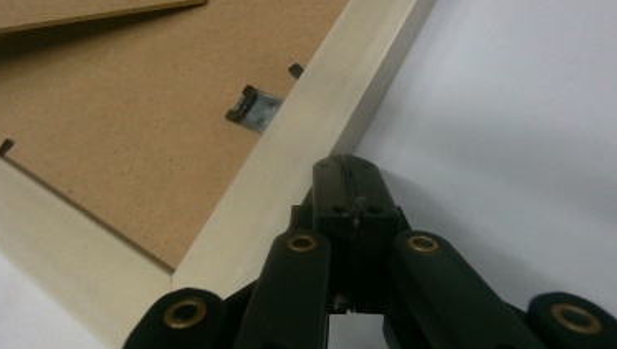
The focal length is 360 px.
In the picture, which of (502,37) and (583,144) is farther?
(502,37)

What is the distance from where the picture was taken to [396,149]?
0.397 ft

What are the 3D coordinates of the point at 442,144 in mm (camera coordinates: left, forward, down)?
(-44, 118, -10)

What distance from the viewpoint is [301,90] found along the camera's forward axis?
4.12 inches

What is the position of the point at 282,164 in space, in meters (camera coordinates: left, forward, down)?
(0.007, 0.096, -0.003)

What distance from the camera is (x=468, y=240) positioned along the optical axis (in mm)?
104

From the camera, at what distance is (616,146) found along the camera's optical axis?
0.106 metres

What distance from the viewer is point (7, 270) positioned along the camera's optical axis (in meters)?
0.135

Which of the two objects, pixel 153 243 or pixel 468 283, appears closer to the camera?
pixel 468 283

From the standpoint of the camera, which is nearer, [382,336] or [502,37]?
[382,336]

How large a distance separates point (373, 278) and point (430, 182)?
47 mm

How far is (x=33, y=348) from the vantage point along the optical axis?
0.392 feet

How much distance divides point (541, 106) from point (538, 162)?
21 mm

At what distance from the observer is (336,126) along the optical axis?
0.095 meters

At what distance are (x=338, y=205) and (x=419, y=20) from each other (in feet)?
0.309

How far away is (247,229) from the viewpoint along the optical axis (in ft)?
0.298

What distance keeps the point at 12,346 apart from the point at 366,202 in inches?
5.20
